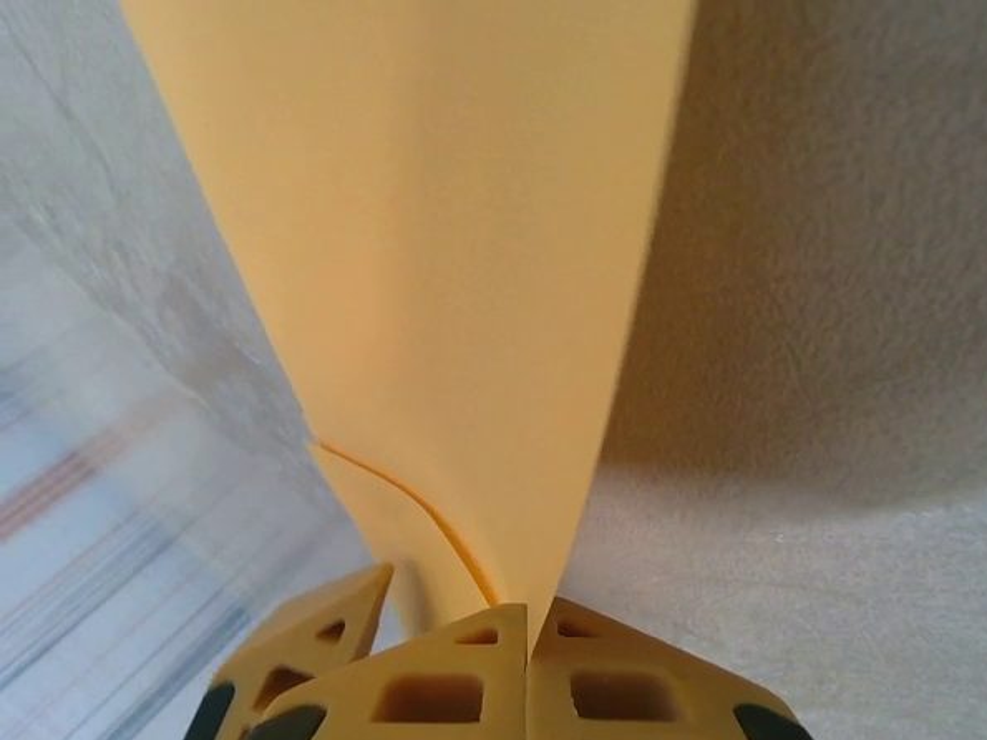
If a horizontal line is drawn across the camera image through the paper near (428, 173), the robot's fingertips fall below it.
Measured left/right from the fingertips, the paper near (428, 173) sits 0.5 inches left.
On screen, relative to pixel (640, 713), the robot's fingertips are higher.
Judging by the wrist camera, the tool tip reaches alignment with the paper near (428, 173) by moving up.
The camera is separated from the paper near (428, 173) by 3.1 inches.
